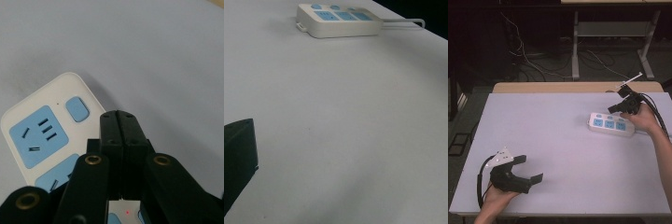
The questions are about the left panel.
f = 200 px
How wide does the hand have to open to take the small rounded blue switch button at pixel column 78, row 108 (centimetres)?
1.2 centimetres
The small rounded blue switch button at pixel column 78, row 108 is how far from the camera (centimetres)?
14.1 centimetres
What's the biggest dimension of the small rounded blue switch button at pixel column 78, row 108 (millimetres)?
18 millimetres
